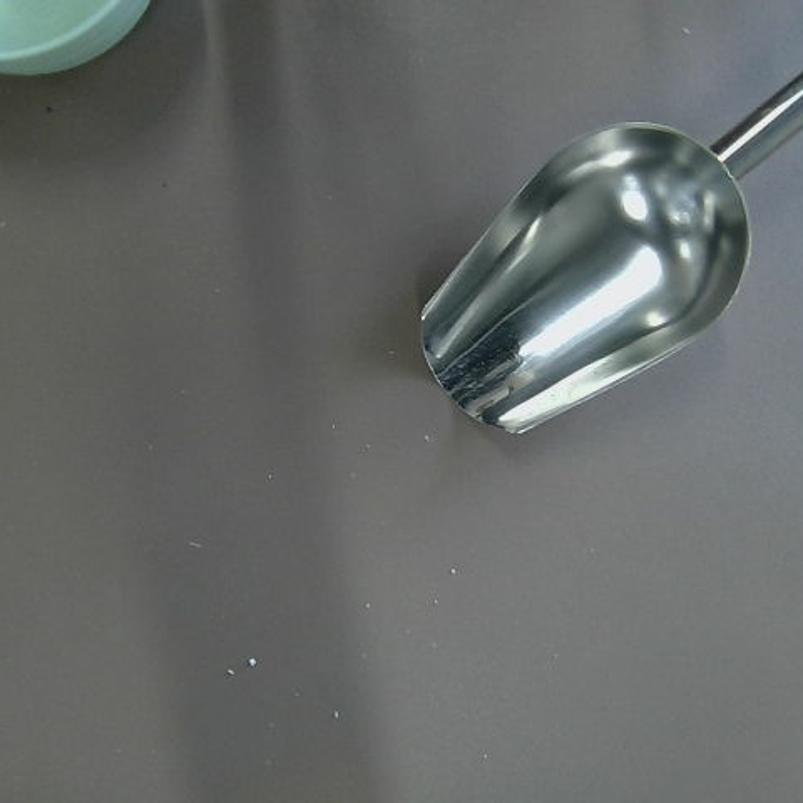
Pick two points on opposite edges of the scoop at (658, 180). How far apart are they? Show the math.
Physical size ≈ 7.9 cm
Edges: (607, 129), (743, 265)
Apparent size = √((743 − 607)² + (265 − 129)²) = 192 px
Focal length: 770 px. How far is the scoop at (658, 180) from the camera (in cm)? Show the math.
Distance = focal length × physical size ÷ apparent size = 770 × 7.9 ÷ 192 = 31.7 cm
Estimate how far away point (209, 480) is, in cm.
35.9
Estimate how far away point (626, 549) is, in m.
0.356
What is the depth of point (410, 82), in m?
0.359
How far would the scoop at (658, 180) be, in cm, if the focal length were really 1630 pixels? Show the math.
Distance = focal length × physical size ÷ apparent size = 1630 × 7.9 ÷ 192 = 67.1 cm
